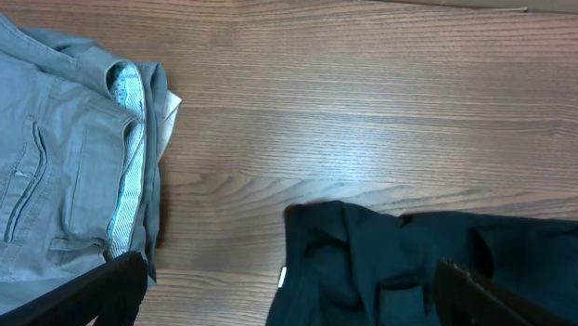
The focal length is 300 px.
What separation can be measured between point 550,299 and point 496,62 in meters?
0.317

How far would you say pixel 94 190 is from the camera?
298 millimetres

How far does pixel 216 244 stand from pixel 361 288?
0.603 ft

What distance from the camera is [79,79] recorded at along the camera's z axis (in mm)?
295

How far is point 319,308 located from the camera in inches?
14.53

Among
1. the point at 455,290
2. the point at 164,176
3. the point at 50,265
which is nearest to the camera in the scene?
the point at 455,290

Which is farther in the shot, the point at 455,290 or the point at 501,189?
the point at 501,189

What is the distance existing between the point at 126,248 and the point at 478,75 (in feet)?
1.603

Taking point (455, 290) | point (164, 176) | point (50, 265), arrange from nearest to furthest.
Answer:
point (455, 290)
point (50, 265)
point (164, 176)

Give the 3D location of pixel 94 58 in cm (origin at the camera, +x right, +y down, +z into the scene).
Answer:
(-18.2, -9.8, 28.0)

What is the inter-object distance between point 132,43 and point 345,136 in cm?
31.0

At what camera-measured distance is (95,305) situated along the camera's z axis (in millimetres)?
72

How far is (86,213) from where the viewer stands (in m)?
0.301

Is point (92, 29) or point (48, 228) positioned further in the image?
point (92, 29)

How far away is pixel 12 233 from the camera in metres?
0.289

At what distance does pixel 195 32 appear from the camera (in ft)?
1.324

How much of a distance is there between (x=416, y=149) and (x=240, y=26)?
289 mm

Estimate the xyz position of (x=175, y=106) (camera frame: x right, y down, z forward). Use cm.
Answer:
(-14.3, -7.2, 38.1)

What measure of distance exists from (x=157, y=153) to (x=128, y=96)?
0.072 m

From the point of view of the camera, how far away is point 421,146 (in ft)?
1.325

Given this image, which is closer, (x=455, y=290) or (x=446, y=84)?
(x=455, y=290)

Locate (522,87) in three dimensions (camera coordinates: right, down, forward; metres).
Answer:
(0.327, -0.105, 0.415)

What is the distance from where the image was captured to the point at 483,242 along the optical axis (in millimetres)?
380
